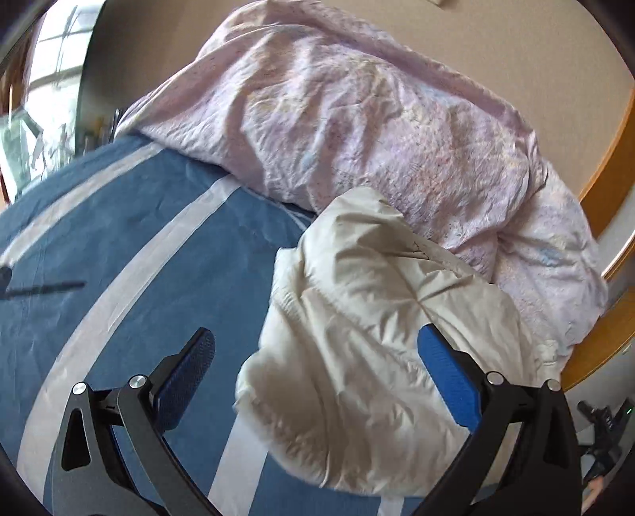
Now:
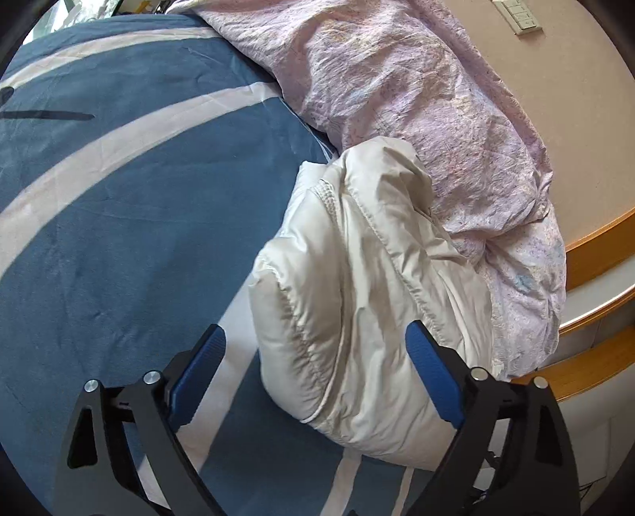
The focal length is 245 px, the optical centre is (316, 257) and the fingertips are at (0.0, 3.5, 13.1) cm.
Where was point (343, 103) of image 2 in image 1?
[296, 172]
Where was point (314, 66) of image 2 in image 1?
[257, 148]
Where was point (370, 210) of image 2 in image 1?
[334, 295]
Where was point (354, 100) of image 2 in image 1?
[305, 165]
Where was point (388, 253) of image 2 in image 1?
[362, 329]
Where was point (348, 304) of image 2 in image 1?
[326, 392]
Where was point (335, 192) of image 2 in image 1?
[294, 294]
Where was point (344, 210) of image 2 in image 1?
[306, 309]
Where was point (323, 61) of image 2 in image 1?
[262, 139]
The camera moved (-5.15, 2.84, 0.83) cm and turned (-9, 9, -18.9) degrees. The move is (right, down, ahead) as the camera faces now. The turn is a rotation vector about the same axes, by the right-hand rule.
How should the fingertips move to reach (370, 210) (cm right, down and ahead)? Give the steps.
In image 1: (334, 295)
Lens distortion: small
Without the rotation = (334, 295) rotated by (9, -9, 18.9) degrees = (289, 254)
Shift in x = 289 - 370 = -81 px
Pixels from centre = 289 - 316 = -27 px
Depth = (focal length * move right - pixels from centre * move ahead) / shift = (245 * (-5.15) - (-27) * 0.83) / (-81) = (-1261.75 - (-22.41)) / (-81) = -1239.34 / (-81) = 15.3 cm
Right of the camera = (x - centre x) * depth / focal length = (370 - 316) * 15.3 / 245 = 3.4 cm
Down from the camera = (y - centre y) * depth / focal length = (210 - 257) * 15.3 / 245 = -2.9 cm
From the fingertips = (right, down, depth) - fingertips = (3.4, -2.9, 15.3) - (0.0, 3.5, 13.1) = (3.4, -6.4, 2.2) cm
If I closed now, would that point be between the fingertips? no
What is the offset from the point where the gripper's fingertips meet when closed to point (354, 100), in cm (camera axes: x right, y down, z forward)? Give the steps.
In image 1: (305, 165)
Lens distortion: too large to triangulate
Depth by eye ≈ 22.6 cm
Right of the camera ≈ 4.1 cm
Down from the camera ≈ -17.2 cm
From the fingertips = (right, down, depth) - fingertips = (4.1, -17.2, 22.6) - (0.0, 3.5, 13.1) = (4.1, -20.7, 9.5) cm
If I closed now, would that point be between the fingertips? no
